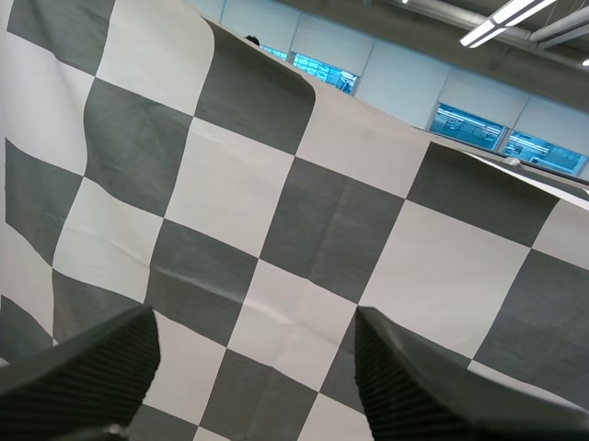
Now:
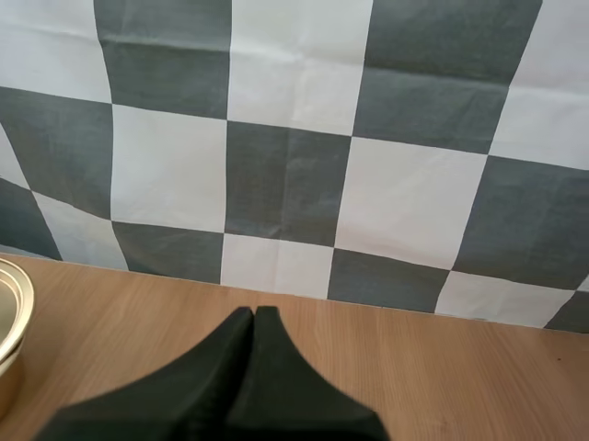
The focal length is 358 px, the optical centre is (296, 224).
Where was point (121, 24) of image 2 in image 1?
[169, 262]
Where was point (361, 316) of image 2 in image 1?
out of view
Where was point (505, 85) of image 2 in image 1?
hidden
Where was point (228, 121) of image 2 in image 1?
[227, 349]
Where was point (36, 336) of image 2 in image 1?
out of view
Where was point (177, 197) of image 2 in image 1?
[170, 387]
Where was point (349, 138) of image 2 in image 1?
[316, 392]
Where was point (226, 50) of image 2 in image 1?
[240, 302]
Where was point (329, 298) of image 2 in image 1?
out of view
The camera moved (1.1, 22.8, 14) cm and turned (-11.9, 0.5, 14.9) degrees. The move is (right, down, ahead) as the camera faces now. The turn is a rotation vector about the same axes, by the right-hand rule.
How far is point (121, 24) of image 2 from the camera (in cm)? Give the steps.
In image 1: (169, 262)
Lens distortion: small
With the camera's turn undone = (169, 262) rotated by (11.9, -0.5, -14.9) degrees = (171, 220)
Shift in y = 220 - 24 = 196 px
Pixels from centre = 220 - 224 = -4 px
Depth = (focal length · move down - pixels from centre · move ahead) / shift = (358 · 22.8 - (-4) · 14) / 196 = (8162.4 - (-56)) / 196 = 8218.4 / 196 = 41.9 cm
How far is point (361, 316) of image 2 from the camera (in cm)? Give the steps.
In image 1: out of view, so can't triangulate
Estimated depth ≈ 49.8 cm
